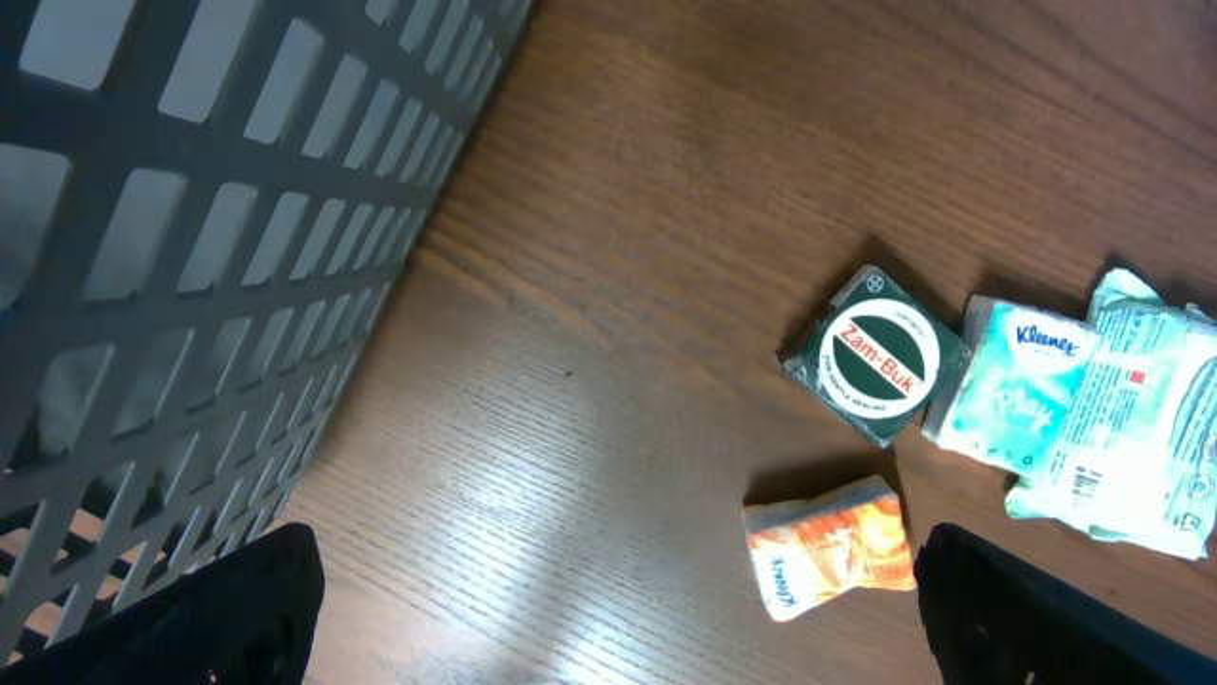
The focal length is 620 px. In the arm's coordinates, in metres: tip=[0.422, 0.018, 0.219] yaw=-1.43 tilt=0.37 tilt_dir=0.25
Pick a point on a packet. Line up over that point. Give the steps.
Packet: pixel (826, 541)
Going straight down, the gripper lands at: (628, 370)
Gap right in the picture ≈ 0.095 m
Gap up in the picture ≈ -0.074 m
Picture right, in the arm's axes = (cos(yaw), sin(yaw)) = (cos(-1.43), sin(-1.43)) = (0.140, -0.990)
Picture up, in the arm's axes = (-sin(yaw), cos(yaw)) = (0.990, 0.140)
Move = gap right × picture right + gap up × picture up = 0.095 × (0.140, -0.990) + (-0.074) × (0.990, 0.140) = (-0.060, -0.104) m
Target = tip + move = (0.422, 0.018) + (-0.060, -0.104) = (0.362, -0.086) m
Length of the move = √((-0.060)² + (-0.104)²) = 0.120 m
Lined up already (within 0.02 m)? 0.120 ≥ 0.02, so no
